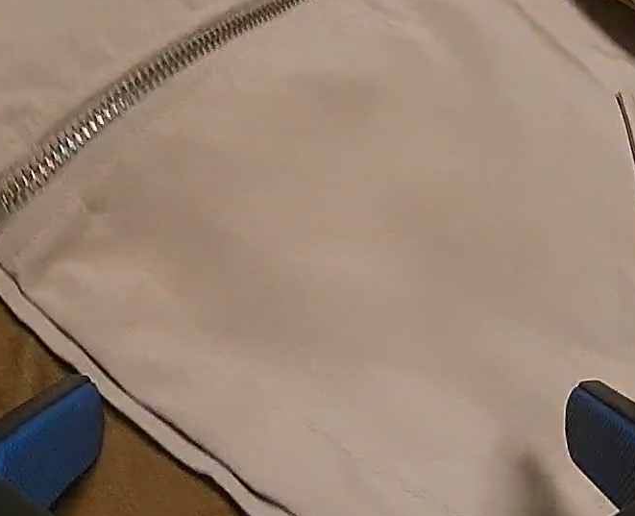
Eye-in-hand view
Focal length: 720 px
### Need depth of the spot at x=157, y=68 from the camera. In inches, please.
Estimated at 7.3 inches.

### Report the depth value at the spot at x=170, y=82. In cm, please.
It's about 18.4 centimeters away.

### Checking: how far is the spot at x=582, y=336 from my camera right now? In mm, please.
It's 184 millimeters away.

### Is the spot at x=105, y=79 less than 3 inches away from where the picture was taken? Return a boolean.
false

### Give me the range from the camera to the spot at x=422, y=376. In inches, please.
Maybe 6.9 inches.

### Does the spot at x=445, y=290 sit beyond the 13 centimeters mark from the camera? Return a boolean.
true

